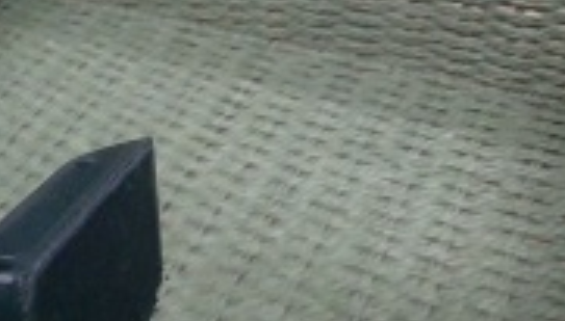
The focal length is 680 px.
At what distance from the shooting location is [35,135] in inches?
14.11

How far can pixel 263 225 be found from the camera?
0.302 m

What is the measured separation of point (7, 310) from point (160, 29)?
350mm

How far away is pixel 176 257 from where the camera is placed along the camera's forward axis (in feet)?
0.979

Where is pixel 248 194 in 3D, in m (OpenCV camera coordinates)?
(-0.015, 0.016, 0.314)

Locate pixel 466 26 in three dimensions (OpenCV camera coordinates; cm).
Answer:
(8.8, -6.4, 31.5)

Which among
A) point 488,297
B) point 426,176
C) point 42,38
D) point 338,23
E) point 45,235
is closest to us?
point 45,235

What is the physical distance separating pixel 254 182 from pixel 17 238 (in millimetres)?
246

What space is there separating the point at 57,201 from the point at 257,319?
202mm

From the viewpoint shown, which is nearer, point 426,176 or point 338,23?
point 426,176

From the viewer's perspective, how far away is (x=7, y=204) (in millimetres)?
329

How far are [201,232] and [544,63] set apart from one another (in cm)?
17.6

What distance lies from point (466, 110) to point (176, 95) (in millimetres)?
151

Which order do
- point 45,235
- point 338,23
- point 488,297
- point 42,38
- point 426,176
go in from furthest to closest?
point 42,38 → point 338,23 → point 426,176 → point 488,297 → point 45,235

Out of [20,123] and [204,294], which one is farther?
[20,123]

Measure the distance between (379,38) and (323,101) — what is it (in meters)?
0.043

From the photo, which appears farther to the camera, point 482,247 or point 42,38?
point 42,38

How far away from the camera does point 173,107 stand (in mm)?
359

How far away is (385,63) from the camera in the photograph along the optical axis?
13.81 inches

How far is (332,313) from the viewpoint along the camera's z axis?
0.884ft

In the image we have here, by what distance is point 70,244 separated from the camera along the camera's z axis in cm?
7.4

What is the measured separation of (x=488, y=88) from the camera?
0.333 meters

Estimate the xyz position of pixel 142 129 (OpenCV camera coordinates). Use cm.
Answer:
(-7.0, -1.6, 35.2)
